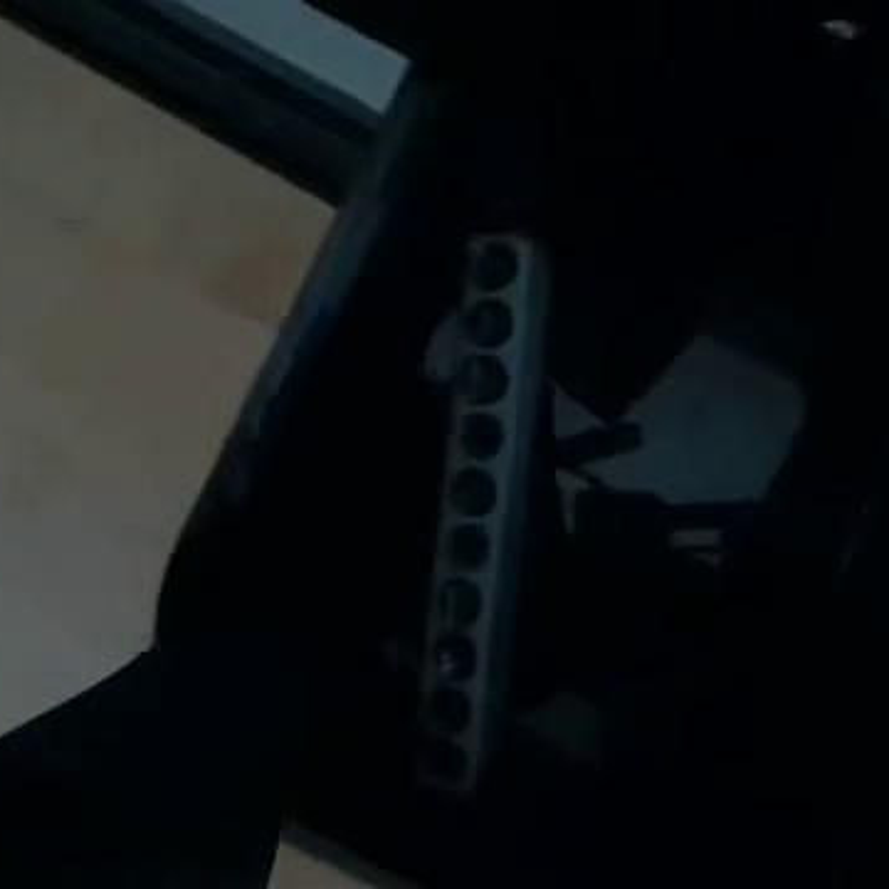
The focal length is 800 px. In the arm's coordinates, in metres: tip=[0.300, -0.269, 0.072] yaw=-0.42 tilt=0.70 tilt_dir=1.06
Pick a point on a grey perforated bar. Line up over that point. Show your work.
Grey perforated bar: pixel (475, 495)
Spot straight below the gripper: (480, 583)
Error right in the image ≈ -0.001 m
Error up in the image ≈ 0.010 m
Image right, in the arm's axes = (cos(yaw), sin(yaw)) = (cos(-0.42), sin(-0.42)) = (0.913, -0.408)
Image up, in the arm's axes = (-sin(yaw), cos(yaw)) = (0.408, 0.913)
Move = error right × image right + error up × image up = -0.001 × (0.913, -0.408) + 0.010 × (0.408, 0.913) = (0.003, 0.010) m
Goal = tip + move = (0.300, -0.269) + (0.003, 0.010) = (0.303, -0.259) m
Distance to move = √(0.003² + 0.010²) = 0.010 m
Lined up before the move (within 0.02 m)? 0.010 < 0.02, so yes
